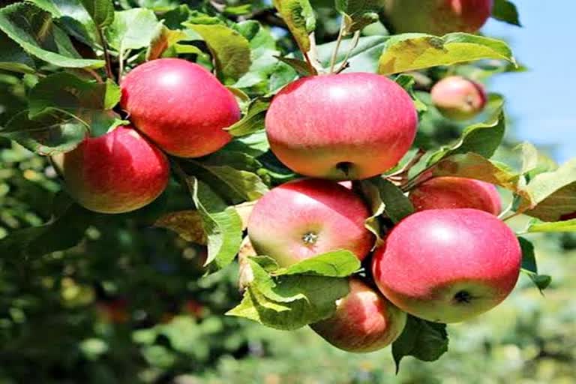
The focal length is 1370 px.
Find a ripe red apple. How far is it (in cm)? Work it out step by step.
Position in the image: (342, 125)
Opposite edges: (267, 128), (417, 122)
Size in pixels = √((417 − 267)² + (128 − 122)²) = 150 px
Real size ≈ 7.4 cm
Distance = focal length × real size ÷ size in pixels = 1370 × 7.4 ÷ 150 = 67.6 cm
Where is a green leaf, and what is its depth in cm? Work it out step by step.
Position in the image: (438, 51)
Opposite edges: (381, 55), (507, 46)
Size in pixels = √((507 − 381)² + (55 − 46)²) = 126 px
Real size ≈ 6.4 cm
Distance = focal length × real size ÷ size in pixels = 1370 × 6.4 ÷ 126 = 69.6 cm
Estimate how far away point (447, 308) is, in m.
0.675
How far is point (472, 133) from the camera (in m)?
0.717
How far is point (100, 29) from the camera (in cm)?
74.3
